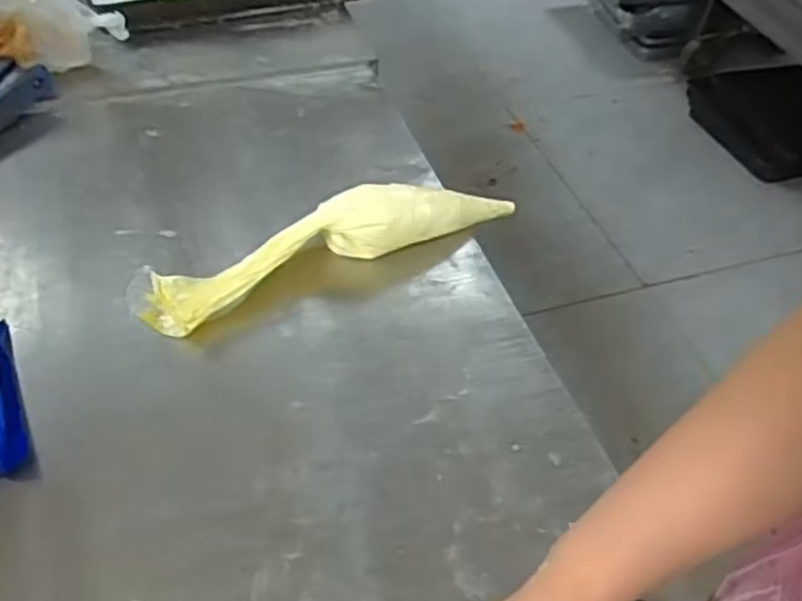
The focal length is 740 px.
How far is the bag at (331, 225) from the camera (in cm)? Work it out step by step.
Edges: (152, 329), (499, 200)
Actual size ~ 34.5 cm
Size in pixels = sqrt((499 - 152)**2 + (329 - 200)**2) = 370 px
Depth = focal length * actual size / size in pixels = 740 * 34.5 / 370 = 69.0 cm
